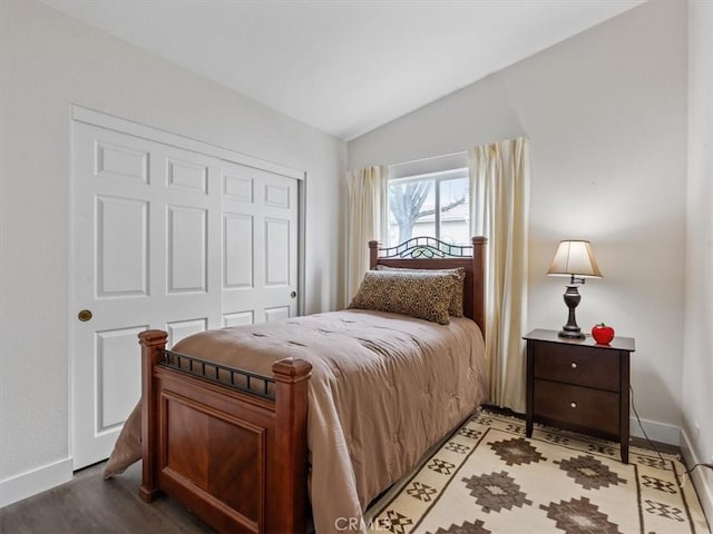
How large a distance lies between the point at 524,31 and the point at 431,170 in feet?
4.11

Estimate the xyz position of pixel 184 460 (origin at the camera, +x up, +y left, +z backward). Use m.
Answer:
(-0.87, 0.77, -1.70)

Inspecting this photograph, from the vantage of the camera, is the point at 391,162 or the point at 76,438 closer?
the point at 76,438

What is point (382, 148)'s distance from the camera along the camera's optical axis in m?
3.89

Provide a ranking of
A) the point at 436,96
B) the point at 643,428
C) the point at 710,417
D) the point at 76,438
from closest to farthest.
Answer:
the point at 710,417, the point at 76,438, the point at 643,428, the point at 436,96

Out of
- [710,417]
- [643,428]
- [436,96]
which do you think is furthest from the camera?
[436,96]

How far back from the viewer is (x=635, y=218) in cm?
260

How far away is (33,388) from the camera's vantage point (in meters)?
1.97

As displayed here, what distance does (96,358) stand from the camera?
2.25m

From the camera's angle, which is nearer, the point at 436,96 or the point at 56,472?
the point at 56,472

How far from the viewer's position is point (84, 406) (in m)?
2.20

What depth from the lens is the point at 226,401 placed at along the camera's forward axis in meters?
1.51

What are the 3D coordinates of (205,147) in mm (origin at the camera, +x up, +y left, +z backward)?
(883, 1113, -2797)

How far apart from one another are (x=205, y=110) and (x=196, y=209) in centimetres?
73

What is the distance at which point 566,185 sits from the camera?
285 cm

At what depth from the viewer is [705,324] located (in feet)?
6.30

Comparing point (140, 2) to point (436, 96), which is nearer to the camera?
point (140, 2)

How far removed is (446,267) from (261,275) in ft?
5.23

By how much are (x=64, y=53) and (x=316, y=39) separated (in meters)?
1.44

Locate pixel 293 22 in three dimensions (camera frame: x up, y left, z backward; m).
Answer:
(1.50, 0.39, -2.32)

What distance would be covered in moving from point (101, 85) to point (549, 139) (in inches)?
121

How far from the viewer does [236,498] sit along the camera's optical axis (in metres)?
1.49

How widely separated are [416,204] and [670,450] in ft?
8.58
